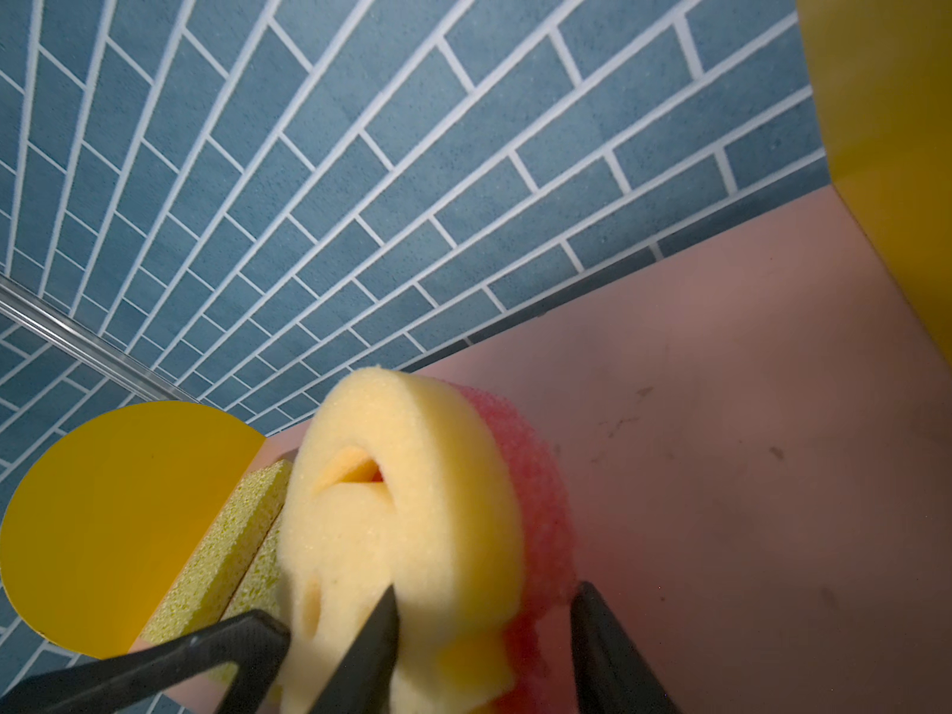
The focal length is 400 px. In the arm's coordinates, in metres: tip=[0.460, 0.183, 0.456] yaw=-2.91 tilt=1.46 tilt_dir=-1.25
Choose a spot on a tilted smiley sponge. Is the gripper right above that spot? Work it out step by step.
Tilted smiley sponge: at (398, 506)
Spot straight below the gripper: (480, 604)
Error right in the picture ≈ 0.003 m
Error up in the picture ≈ 0.004 m
Picture right, in the arm's axes = (cos(yaw), sin(yaw)) = (cos(-2.91), sin(-2.91)) = (-0.973, -0.230)
Picture up, in the arm's axes = (-sin(yaw), cos(yaw)) = (0.230, -0.973)
Move = error right × picture right + error up × picture up = 0.003 × (-0.973, -0.230) + 0.004 × (0.230, -0.973) = (-0.002, -0.005) m
Goal = tip + move = (0.460, 0.183) + (-0.002, -0.005) = (0.458, 0.178) m
Distance to move = √((-0.002)² + (-0.005)²) = 0.005 m
Lined up (within 0.02 m)? 0.005 < 0.02, so yes
